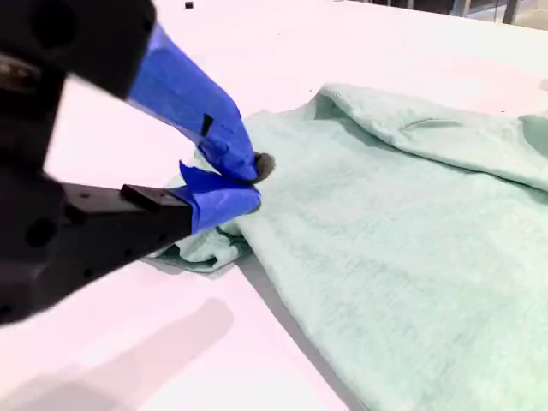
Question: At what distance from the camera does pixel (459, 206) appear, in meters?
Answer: Approximately 0.162 meters.

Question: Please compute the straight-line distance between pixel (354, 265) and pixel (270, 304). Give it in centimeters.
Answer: Approximately 3.5 centimeters.

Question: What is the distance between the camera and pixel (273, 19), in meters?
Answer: Approximately 0.580 meters.

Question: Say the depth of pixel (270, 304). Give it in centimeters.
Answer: Approximately 13.1 centimeters.

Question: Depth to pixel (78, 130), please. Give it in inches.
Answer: Approximately 10.5 inches.

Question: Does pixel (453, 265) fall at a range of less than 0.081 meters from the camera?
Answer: No.

